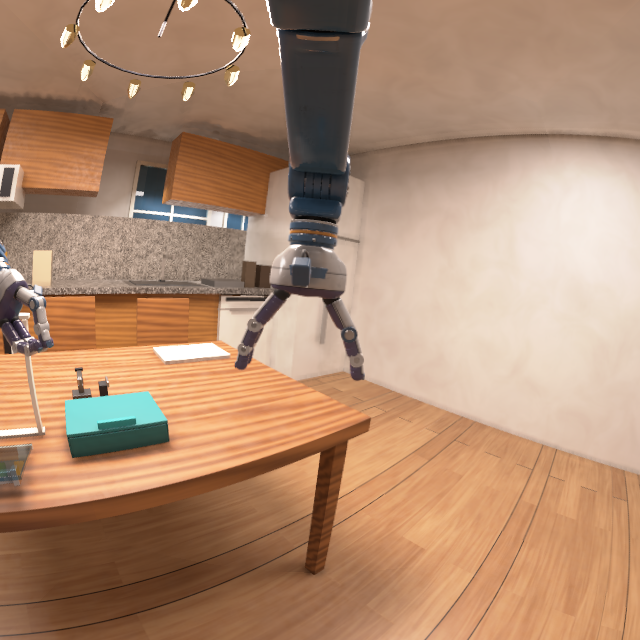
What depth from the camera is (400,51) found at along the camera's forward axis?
1.505 m

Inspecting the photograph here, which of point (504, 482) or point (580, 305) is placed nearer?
point (504, 482)

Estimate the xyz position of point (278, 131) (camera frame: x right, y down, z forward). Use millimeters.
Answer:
(-457, -2075, 3106)

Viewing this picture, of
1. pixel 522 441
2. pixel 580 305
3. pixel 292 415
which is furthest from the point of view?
pixel 522 441

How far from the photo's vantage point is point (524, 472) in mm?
1799

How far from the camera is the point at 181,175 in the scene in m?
2.820

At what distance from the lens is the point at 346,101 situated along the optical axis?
0.221 meters

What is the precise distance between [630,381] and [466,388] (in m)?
1.539

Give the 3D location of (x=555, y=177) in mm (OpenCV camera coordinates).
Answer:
(1988, -1203, 2019)

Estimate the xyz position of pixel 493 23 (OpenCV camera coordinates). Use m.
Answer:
(0.930, -1.589, 1.013)

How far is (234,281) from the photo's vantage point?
3210 mm

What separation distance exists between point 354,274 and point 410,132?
172.4cm

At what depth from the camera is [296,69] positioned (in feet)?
0.630

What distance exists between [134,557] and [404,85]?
10.673ft

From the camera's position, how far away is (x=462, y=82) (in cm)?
169.3

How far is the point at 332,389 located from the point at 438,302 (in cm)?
137.7

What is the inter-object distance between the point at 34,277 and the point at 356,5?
9.542 feet

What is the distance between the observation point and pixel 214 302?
3054 mm

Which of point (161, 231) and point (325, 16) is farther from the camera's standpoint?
point (161, 231)

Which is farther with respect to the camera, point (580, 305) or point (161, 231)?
point (161, 231)

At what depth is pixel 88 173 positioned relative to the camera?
2.179m

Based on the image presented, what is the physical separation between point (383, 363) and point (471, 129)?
101.59 inches

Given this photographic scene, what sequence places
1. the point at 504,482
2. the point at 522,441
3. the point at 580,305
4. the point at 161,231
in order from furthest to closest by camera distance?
the point at 161,231, the point at 522,441, the point at 580,305, the point at 504,482
